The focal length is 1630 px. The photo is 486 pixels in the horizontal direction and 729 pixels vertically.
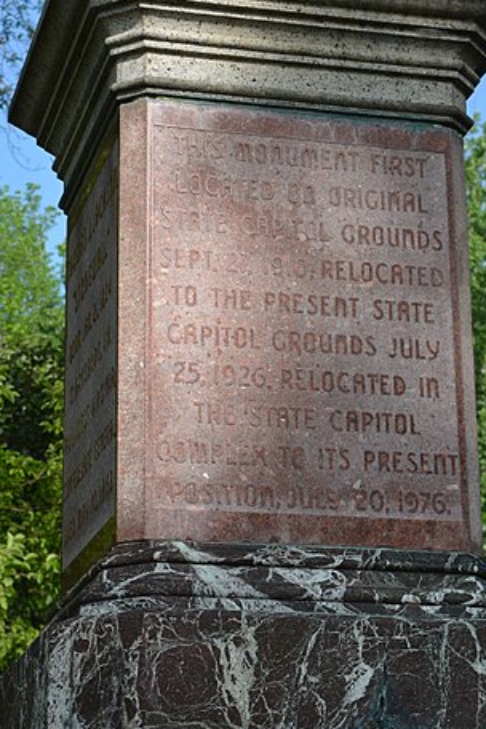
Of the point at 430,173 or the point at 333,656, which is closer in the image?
the point at 333,656

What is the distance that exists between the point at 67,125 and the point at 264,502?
2.08 m

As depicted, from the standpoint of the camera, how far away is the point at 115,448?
5.40 metres

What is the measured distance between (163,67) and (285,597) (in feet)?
6.27

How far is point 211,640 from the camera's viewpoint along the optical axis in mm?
4904

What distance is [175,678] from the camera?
15.9 ft

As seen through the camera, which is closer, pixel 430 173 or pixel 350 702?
pixel 350 702

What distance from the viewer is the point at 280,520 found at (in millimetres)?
5378

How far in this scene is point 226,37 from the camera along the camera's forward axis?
18.9 ft

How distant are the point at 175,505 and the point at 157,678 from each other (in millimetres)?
663

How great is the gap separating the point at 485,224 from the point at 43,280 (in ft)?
32.1

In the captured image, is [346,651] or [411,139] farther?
[411,139]

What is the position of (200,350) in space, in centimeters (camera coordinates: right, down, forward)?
(-14, -5, 545)

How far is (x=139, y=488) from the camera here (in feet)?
17.4

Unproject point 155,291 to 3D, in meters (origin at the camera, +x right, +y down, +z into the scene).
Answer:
(-0.29, -0.24, 5.48)

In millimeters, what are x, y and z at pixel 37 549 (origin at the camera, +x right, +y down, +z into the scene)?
(-1935, 1739, 15350)

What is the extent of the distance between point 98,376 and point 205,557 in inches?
41.3

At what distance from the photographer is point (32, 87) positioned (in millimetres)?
6658

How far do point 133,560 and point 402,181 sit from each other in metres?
1.75

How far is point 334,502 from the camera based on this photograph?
5466mm

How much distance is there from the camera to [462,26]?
19.6 feet
